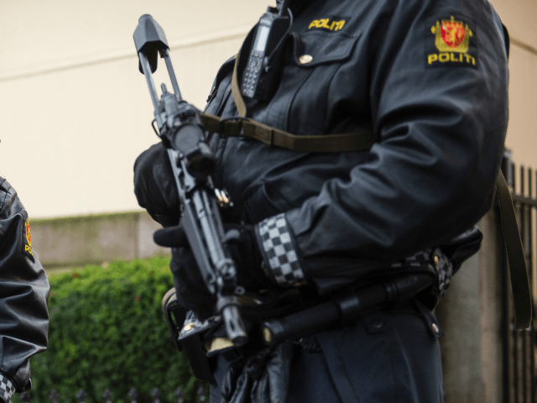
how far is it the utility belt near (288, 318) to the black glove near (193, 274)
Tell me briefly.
0.20 m or so.

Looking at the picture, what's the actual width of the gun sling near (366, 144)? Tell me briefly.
Close to 0.03 m.

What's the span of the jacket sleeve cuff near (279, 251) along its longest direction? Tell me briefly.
close to 0.13 m

